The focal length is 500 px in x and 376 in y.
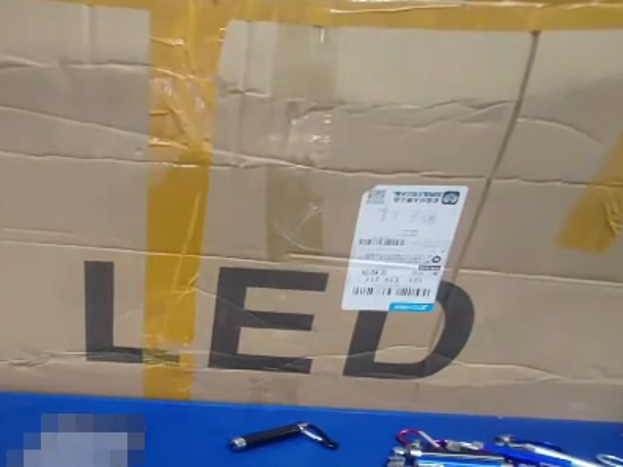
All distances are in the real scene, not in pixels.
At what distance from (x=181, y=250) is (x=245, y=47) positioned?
0.183 m

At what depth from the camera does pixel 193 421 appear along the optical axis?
37.6 centimetres

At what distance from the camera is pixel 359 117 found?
40.2cm

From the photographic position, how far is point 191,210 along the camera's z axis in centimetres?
39.2

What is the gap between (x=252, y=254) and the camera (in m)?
0.408

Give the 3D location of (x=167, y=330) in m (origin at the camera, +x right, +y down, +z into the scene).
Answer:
(-0.121, 0.107, 0.404)

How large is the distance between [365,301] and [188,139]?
0.217 m

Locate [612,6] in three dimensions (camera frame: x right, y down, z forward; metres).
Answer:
(0.180, -0.179, 0.434)

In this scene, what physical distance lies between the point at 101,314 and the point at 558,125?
381mm

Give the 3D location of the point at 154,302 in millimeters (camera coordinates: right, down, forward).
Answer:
(-130, 73, 399)

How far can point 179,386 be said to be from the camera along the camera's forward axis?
0.411 metres

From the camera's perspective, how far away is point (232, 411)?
1.366 feet

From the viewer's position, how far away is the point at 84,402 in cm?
37.8

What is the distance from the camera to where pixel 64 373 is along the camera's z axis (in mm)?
389

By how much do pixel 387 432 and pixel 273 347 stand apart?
0.132m

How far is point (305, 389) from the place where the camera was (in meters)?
0.434
